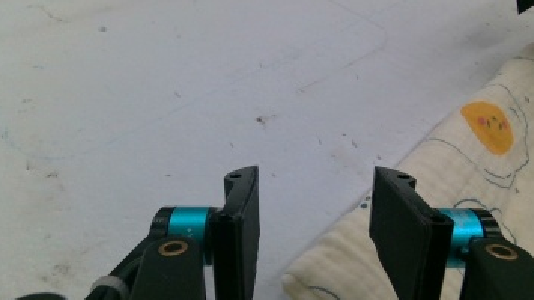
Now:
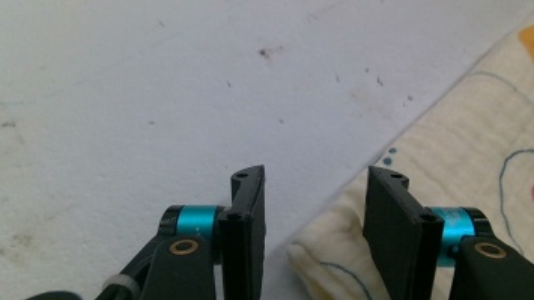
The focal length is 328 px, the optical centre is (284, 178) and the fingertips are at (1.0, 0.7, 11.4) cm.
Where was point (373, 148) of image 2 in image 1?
[349, 198]
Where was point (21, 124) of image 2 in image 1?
[62, 175]
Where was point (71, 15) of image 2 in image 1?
[104, 87]
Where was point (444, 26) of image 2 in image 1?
[407, 100]
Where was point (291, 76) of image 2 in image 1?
[282, 138]
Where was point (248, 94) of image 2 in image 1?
[247, 153]
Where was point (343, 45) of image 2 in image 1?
[325, 114]
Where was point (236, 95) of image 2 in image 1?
[237, 154]
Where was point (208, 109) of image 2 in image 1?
[214, 165]
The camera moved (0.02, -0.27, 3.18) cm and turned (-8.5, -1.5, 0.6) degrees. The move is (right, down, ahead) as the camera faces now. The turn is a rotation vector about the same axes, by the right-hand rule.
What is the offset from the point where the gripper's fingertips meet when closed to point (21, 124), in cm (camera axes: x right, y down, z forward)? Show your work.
In image 1: (62, 175)
Lens distortion: small
Corrected for the turn = (62, 175) rotated by (8.5, 1.5, -0.6) degrees = (72, 129)
Shift in x = 72 - 21 = 51 px
Pixels from centre = 72 - 284 = -212 px
Depth = (focal length * move right - pixels from centre * move ahead) / shift = (328 * 0.02 - (-212) * 3.18) / 51 = (6.56 - (-674.16)) / 51 = 680.72 / 51 = 13.3 cm
Right of the camera ~ -10.8 cm
Down from the camera ~ -2.2 cm
From the fingertips = (right, down, depth) - fingertips = (-10.8, -2.2, 13.3) - (1.0, 0.7, 11.4) = (-11.8, -2.9, 1.9) cm
Between the fingers? no
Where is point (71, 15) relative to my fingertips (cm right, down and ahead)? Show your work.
In image 1: (104, 87)
Lens distortion: small
Corrected for the turn = (104, 87) rotated by (8.5, 1.5, -0.6) degrees = (105, 36)
Shift in x = 105 - 71 = 34 px
Pixels from centre = 105 - 284 = -179 px
Depth = (focal length * move right - pixels from centre * move ahead) / shift = (328 * 0.02 - (-179) * 3.18) / 34 = (6.56 - (-569.22)) / 34 = 575.78 / 34 = 16.9 cm
Right of the camera ~ -11.1 cm
Down from the camera ~ -8.5 cm
From the fingertips = (right, down, depth) - fingertips = (-11.1, -8.5, 16.9) - (1.0, 0.7, 11.4) = (-12.1, -9.2, 5.5) cm
Between the fingers? no
